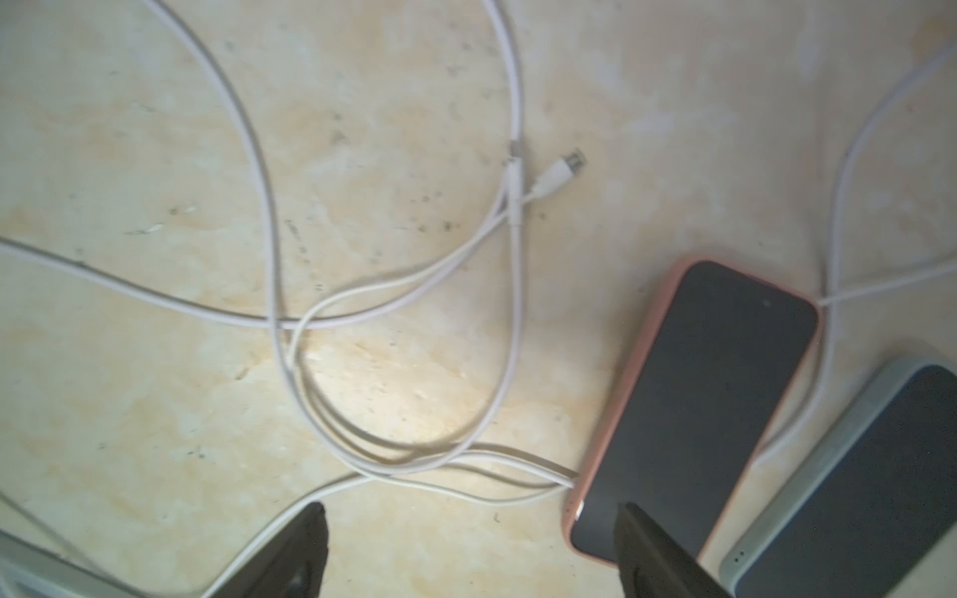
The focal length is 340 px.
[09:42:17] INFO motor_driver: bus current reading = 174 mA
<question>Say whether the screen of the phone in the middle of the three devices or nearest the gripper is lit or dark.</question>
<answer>dark</answer>
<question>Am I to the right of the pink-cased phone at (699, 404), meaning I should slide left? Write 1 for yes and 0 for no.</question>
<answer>0</answer>
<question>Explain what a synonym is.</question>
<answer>A synonym is a word that means the same or nearly the same as another word.</answer>
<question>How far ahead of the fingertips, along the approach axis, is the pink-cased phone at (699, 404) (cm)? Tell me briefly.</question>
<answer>Roughly 6.3 centimetres.</answer>
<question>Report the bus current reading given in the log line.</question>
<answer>174 mA</answer>
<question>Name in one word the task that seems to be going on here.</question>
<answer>tidying</answer>
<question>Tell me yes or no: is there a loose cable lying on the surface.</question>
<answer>yes, there is</answer>
